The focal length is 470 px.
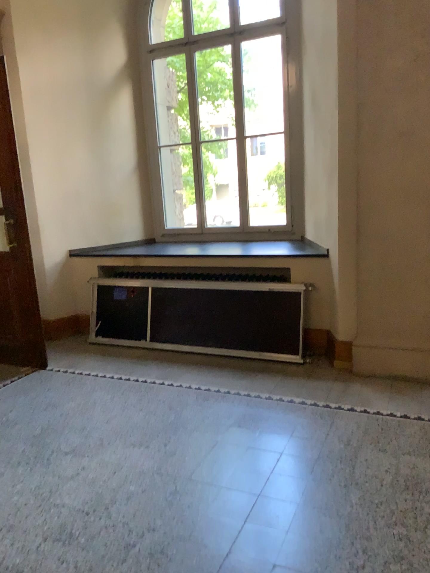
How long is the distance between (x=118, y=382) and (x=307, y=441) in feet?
5.62

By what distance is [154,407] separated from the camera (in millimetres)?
3383

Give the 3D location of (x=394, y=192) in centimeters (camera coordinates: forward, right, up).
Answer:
(334, 127, 62)

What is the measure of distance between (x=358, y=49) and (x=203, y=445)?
9.26 ft

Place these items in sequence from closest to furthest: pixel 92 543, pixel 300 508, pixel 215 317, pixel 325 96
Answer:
1. pixel 92 543
2. pixel 300 508
3. pixel 325 96
4. pixel 215 317

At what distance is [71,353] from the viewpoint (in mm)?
4633

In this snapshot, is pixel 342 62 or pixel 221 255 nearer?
pixel 342 62

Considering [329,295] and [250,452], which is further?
[329,295]

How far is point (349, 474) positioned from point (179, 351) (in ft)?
7.60

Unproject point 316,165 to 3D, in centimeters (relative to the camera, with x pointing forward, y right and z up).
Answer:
(398, 86, 96)

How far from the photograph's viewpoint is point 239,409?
3275 millimetres

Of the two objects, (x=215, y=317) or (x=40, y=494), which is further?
(x=215, y=317)

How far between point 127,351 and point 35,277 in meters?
1.26

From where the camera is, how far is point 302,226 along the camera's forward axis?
4371 millimetres

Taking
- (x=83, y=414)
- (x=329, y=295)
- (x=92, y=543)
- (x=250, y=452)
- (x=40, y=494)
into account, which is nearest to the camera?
(x=92, y=543)

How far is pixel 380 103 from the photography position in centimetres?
327

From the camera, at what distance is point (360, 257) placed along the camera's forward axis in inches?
142

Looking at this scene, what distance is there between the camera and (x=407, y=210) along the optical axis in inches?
130

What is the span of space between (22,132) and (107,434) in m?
2.69

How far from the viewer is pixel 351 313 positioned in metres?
3.71

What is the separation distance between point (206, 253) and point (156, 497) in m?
2.63

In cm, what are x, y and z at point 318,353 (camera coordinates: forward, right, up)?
(416, 91, -65)

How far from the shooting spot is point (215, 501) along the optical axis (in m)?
2.32
